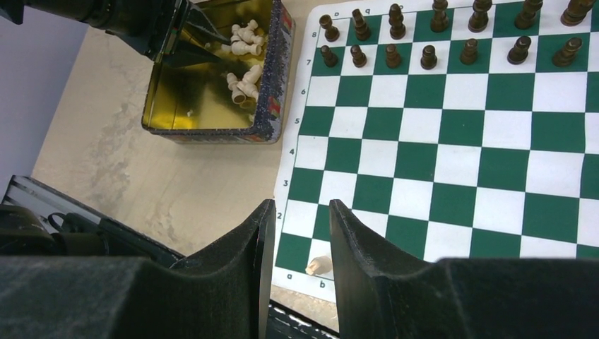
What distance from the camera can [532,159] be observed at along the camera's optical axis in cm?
26.2

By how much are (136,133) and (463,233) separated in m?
0.46

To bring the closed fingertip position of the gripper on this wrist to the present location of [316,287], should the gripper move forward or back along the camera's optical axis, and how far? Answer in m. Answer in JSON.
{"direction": "forward", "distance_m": 0.164}

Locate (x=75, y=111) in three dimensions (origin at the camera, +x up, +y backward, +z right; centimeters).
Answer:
(11.2, -53.5, -40.6)

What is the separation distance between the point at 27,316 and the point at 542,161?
326mm

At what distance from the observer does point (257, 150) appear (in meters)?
0.37

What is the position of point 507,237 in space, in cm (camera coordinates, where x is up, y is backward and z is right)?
(-5.4, -25.9, 17.2)

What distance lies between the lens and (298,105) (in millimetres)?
361

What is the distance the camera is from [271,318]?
32.3 centimetres

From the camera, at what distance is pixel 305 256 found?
12.74 inches

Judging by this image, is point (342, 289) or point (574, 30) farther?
point (574, 30)

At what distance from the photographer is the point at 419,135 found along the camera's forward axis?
30.2 cm

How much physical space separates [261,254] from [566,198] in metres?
0.27

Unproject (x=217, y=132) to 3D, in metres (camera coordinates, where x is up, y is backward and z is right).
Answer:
(0.046, -0.336, -0.096)

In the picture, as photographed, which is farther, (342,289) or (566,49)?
(566,49)

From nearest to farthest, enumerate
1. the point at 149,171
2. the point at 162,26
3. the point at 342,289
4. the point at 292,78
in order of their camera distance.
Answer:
the point at 342,289, the point at 162,26, the point at 292,78, the point at 149,171

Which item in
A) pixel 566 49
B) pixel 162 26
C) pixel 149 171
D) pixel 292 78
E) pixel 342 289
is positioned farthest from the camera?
pixel 149 171

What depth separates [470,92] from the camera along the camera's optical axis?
0.29 m

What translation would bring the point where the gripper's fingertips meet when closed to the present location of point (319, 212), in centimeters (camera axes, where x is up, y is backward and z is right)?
(-2.6, -17.7, 1.7)

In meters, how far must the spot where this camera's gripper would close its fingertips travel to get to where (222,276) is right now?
0.09

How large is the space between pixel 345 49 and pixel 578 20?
21.2cm

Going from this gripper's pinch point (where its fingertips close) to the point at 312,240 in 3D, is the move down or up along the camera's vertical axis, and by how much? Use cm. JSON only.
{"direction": "down", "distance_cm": 5.4}

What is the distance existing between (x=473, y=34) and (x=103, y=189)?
0.53 m

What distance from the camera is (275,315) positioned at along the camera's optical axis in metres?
0.32

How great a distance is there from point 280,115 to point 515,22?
0.25 meters

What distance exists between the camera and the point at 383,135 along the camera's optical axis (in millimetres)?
315

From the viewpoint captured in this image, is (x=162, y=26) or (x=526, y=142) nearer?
(x=526, y=142)
